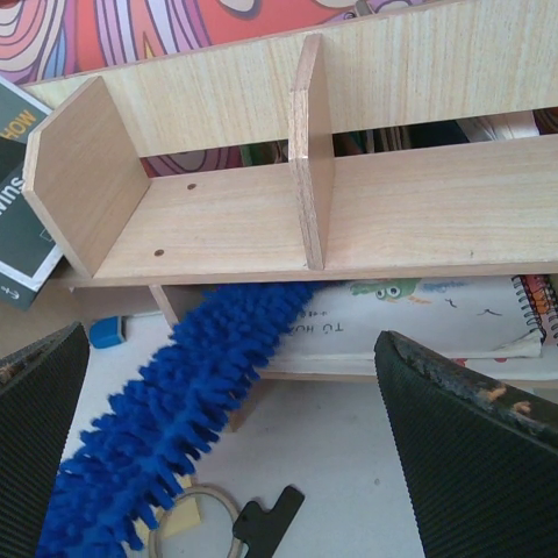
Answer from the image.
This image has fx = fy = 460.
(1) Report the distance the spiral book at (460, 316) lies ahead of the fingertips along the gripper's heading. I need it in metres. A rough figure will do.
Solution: 0.15 metres
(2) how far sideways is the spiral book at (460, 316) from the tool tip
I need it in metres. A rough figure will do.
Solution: right: 0.19 metres
